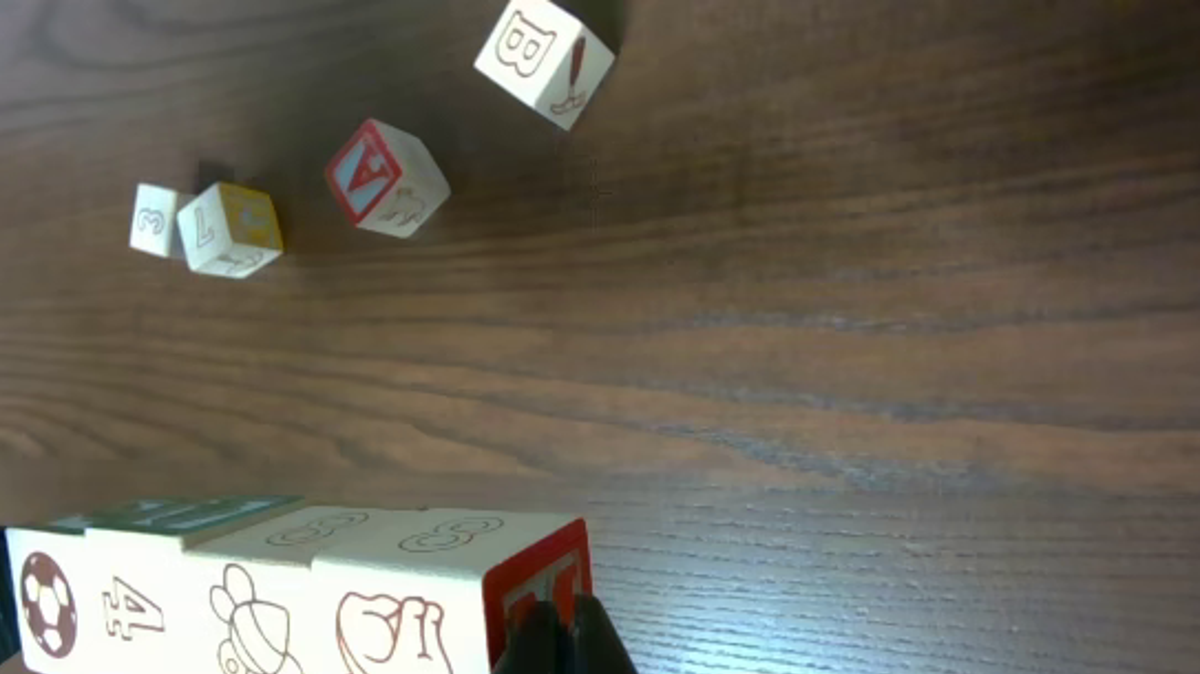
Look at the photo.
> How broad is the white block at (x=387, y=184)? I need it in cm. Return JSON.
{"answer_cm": 4.0}
